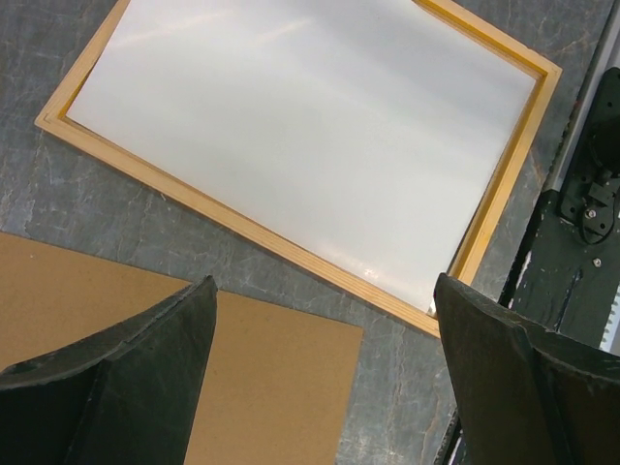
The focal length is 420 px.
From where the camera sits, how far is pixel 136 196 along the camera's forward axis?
40.9 cm

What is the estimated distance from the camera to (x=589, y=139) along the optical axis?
45.8cm

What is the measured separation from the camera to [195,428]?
0.388 metres

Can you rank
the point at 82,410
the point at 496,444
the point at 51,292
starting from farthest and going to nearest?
the point at 51,292 → the point at 496,444 → the point at 82,410

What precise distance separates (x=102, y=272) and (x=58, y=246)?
0.046 metres

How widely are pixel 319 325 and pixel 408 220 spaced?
0.141 metres

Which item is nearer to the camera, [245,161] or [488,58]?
[245,161]

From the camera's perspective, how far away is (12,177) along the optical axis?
40.0 centimetres

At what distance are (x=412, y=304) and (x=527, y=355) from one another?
1.139 ft

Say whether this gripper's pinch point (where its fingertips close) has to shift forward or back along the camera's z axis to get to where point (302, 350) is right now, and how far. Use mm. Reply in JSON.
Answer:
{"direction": "forward", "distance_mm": 257}

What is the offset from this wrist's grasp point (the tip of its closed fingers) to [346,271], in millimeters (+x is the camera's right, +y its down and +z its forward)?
(31, 20, 268)

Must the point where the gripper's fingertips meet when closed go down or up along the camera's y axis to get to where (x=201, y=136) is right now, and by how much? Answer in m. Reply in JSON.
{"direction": "up", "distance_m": 0.114}

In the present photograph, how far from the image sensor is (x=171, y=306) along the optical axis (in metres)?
0.114

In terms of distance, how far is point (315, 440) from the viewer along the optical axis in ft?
1.304

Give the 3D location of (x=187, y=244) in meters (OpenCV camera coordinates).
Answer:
(-0.117, 0.012, 0.409)

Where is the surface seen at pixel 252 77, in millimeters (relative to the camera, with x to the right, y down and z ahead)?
(-59, -159, 436)

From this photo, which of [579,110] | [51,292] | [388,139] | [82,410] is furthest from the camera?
[579,110]

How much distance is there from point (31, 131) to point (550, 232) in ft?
1.766

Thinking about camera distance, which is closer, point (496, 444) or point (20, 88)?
point (496, 444)

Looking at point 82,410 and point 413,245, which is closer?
point 82,410

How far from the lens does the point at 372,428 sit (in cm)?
40.5

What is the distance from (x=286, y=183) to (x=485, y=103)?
9.51 inches

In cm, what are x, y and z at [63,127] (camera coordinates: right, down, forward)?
(-22.3, -9.5, 39.2)

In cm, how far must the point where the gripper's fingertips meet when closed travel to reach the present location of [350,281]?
26.5

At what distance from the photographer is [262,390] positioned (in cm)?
39.8

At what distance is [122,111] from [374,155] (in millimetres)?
252

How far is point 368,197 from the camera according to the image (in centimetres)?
42.9
